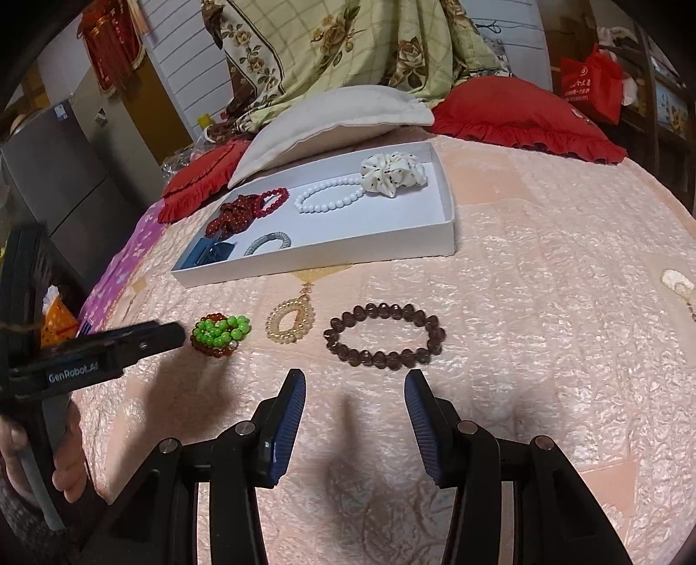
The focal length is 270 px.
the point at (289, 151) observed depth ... 43.0 centimetres.
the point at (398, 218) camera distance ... 25.7 centimetres.
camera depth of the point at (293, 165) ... 47.9 centimetres.
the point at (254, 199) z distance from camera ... 37.4 centimetres.
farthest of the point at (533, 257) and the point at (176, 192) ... The point at (176, 192).
